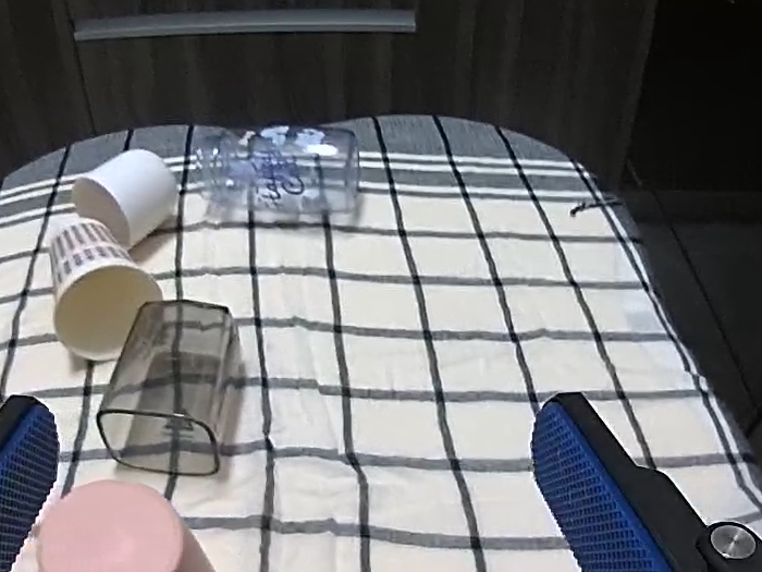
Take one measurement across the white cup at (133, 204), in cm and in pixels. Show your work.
Real span: about 6.6 cm
Endpoints: (102, 164), (154, 230)
Apparent span = sqrt((154 - 102)^2 + (230 - 164)^2) = 84 px
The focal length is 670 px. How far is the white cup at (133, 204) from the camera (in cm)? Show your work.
Depth = focal length * real span / apparent span = 670 * 6.6 / 84 = 52.6 cm
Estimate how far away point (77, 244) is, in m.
0.448
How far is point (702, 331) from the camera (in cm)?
83.9
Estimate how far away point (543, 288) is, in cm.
47.4
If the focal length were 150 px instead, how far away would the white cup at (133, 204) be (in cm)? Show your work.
Depth = focal length * real span / apparent span = 150 * 6.6 / 84 = 11.8 cm
